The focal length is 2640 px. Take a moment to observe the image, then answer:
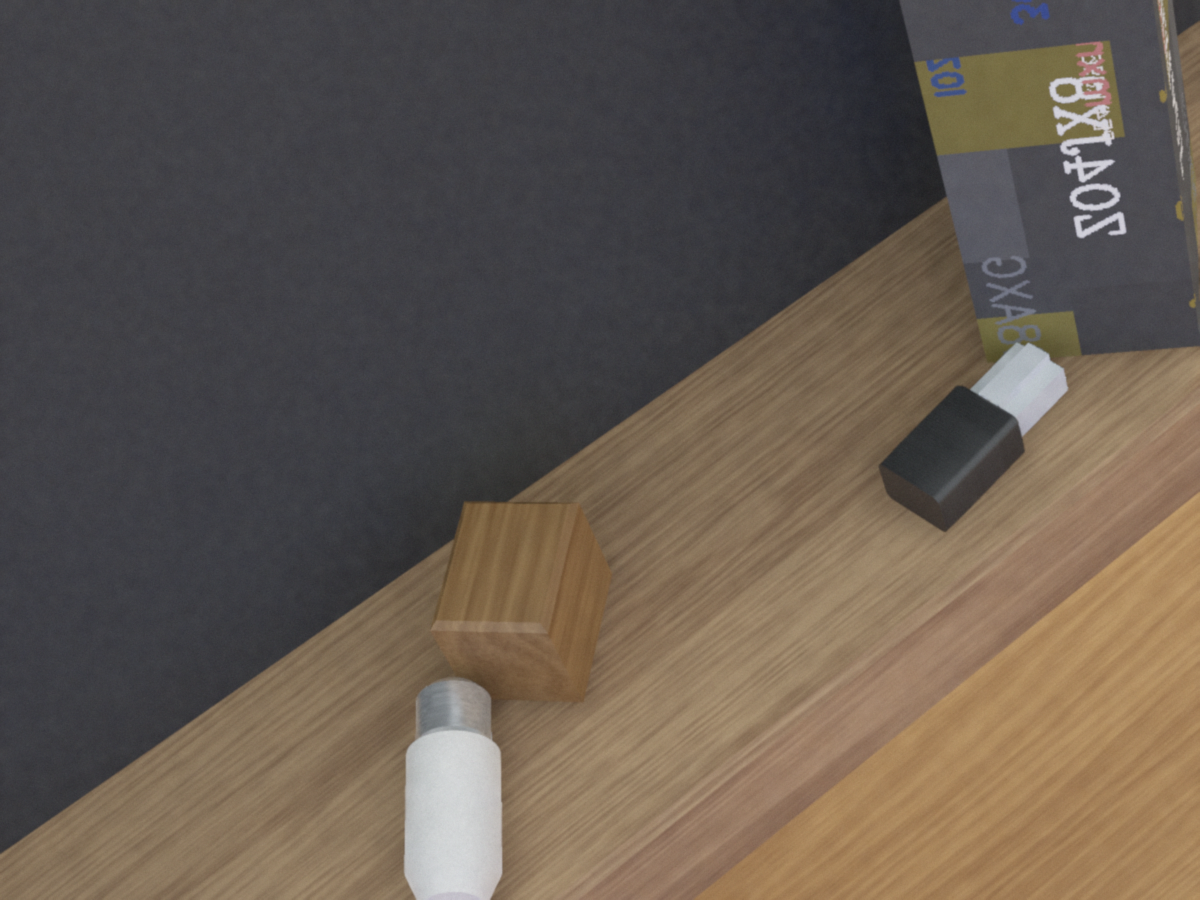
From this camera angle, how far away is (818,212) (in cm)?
52.8

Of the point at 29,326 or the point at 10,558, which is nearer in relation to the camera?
the point at 29,326

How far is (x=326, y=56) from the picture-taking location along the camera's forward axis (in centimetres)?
43.7

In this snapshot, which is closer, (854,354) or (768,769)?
(768,769)

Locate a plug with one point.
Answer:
[972, 437]

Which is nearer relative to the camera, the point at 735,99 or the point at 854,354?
the point at 735,99

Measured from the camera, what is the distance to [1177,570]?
1.283 meters

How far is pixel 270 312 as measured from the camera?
465 millimetres

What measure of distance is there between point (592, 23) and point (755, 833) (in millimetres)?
154

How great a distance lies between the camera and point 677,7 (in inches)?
18.64

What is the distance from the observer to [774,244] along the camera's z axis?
527 mm

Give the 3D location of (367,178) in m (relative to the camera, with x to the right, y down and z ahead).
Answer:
(-0.040, -0.047, 0.458)

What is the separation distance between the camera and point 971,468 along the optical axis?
0.491 metres

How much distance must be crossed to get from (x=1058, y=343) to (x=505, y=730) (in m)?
0.130

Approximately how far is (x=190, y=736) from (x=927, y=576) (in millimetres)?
147

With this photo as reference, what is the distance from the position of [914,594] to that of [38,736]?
0.167 m

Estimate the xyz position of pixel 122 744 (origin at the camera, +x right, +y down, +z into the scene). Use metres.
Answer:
(-0.093, 0.057, 0.511)

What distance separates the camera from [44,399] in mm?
449
